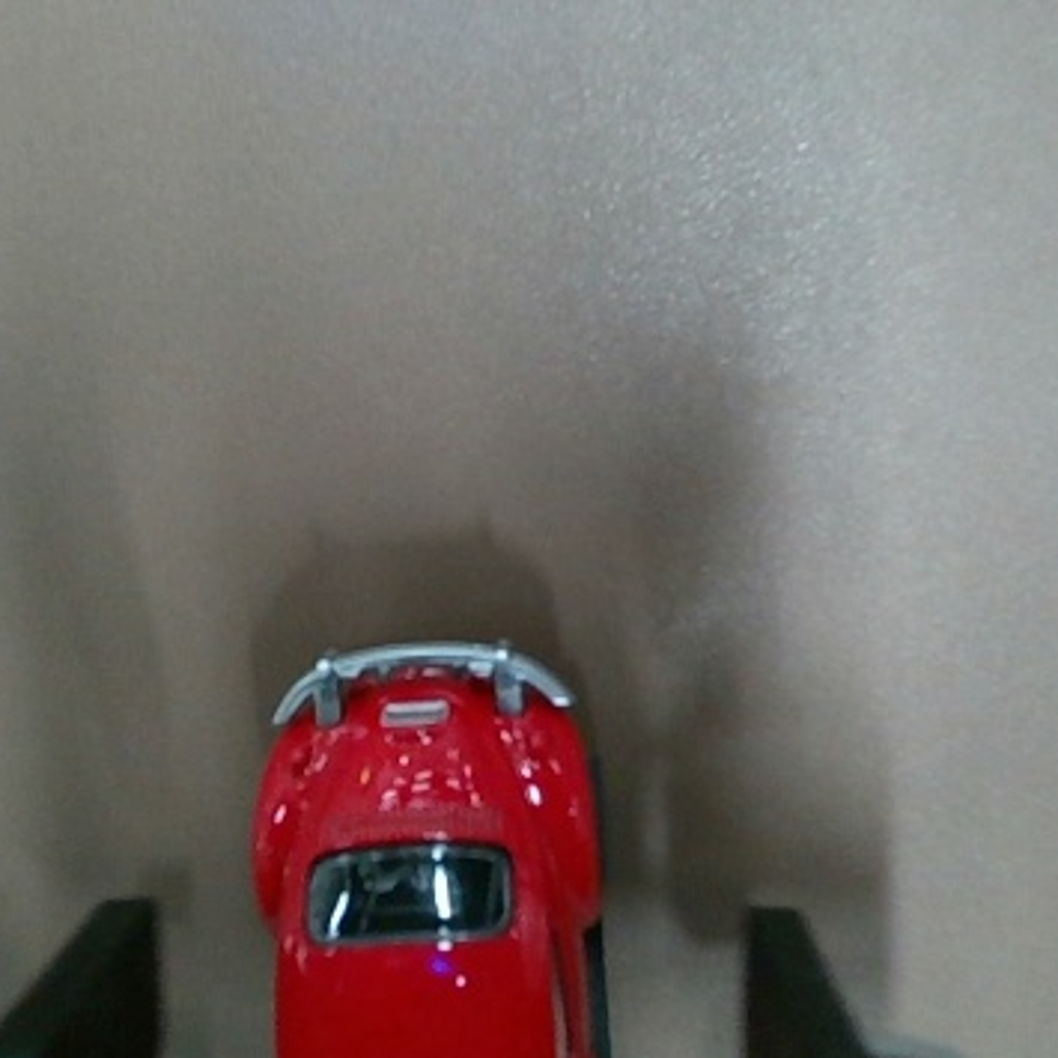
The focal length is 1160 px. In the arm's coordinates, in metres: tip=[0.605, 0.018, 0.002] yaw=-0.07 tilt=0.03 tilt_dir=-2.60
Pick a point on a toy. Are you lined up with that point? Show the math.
Toy: at (427, 868)
Where the gripper would land: (462, 948)
Error right in the picture: about -0.001 m
Error up in the picture: about 0.026 m
Picture right, in the arm's axes = (cos(yaw), sin(yaw)) = (cos(-0.07), sin(-0.07)) = (0.998, -0.070)
Picture up, in the arm's axes = (-sin(yaw), cos(yaw)) = (0.070, 0.998)
Move = error right * picture right + error up * picture up = -0.001 * (0.998, -0.070) + 0.026 * (0.070, 0.998) = (0.001, 0.026) m
New position = tip + move = (0.605, 0.018) + (0.001, 0.026) = (0.606, 0.044) m
Distance to move = sqrt(0.001^2 + 0.026^2) = 0.026 m
Lined up (within 0.02 m)? 0.026 >= 0.02, so no
